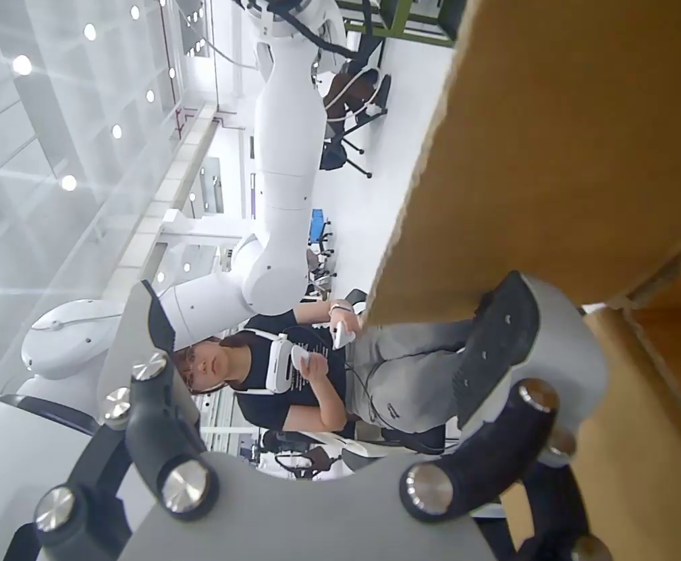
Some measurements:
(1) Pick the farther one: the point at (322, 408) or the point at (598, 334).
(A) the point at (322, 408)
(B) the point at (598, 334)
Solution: (A) the point at (322, 408)
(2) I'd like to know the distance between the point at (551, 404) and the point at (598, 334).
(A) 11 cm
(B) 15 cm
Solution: (A) 11 cm
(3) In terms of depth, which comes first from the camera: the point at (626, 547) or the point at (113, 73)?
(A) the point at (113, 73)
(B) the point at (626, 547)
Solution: (B) the point at (626, 547)
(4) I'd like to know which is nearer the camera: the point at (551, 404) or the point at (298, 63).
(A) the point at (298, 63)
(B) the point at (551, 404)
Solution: (B) the point at (551, 404)
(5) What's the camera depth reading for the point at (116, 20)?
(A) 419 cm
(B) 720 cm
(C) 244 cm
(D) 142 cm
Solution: (A) 419 cm
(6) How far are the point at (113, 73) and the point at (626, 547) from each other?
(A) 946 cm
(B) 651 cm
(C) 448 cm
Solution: (B) 651 cm
